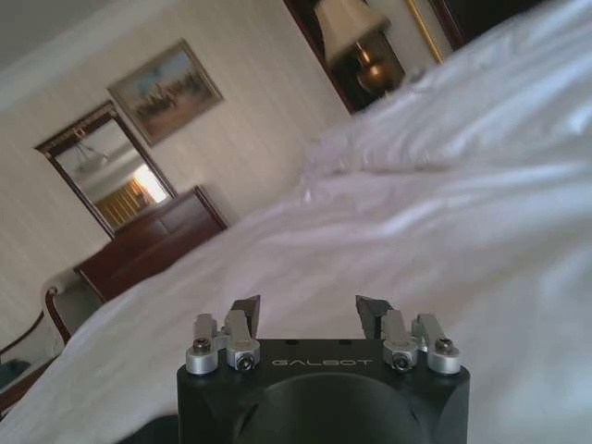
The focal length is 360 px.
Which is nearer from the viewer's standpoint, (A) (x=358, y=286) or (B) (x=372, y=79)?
(A) (x=358, y=286)

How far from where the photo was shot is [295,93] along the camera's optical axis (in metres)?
3.34

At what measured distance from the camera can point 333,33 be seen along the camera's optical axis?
206.9 centimetres

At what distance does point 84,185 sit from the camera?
10.140 feet

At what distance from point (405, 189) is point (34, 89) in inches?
137.29

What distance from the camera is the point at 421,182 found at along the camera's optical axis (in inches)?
21.87

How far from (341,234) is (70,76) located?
10.944ft

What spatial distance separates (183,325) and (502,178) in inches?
21.41

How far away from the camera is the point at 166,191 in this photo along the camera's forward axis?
3.22 metres

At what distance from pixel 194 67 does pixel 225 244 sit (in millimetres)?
2574

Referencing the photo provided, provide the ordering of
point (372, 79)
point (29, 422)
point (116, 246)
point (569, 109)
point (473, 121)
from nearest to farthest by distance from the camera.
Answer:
point (569, 109), point (473, 121), point (29, 422), point (372, 79), point (116, 246)

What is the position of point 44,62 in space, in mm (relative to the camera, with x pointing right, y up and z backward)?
(-2021, 1328, -2939)

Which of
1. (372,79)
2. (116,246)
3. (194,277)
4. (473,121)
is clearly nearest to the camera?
(473,121)

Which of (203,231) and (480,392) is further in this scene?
(203,231)

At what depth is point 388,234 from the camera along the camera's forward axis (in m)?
0.50

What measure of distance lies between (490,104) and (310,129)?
119.37 inches

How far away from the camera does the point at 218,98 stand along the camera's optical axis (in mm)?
3224

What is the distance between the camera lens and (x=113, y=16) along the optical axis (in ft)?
9.79

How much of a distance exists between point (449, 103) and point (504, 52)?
4.06 inches

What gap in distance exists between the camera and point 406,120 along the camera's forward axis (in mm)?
653

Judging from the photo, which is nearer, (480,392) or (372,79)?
(480,392)

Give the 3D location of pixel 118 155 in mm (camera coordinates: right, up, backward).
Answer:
(-1494, 595, -3112)

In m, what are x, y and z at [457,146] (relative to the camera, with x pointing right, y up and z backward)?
(0.229, 0.109, -0.503)
